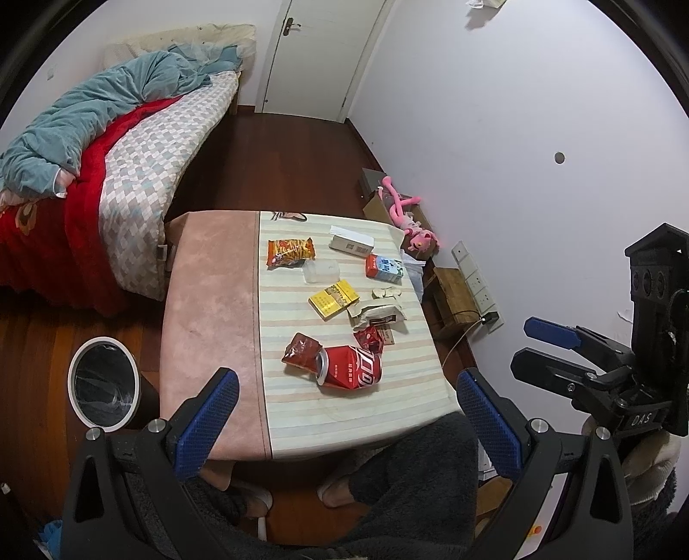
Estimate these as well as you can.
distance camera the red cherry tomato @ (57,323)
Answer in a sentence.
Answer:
No red cherry tomato in view, so I can't say.
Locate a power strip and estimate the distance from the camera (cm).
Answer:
(476,284), 104.3 cm
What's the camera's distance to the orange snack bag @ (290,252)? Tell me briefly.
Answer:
Looks like 55.5 cm.
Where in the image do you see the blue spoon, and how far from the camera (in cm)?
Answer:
I can't answer that: there isn't a blue spoon in the photo.
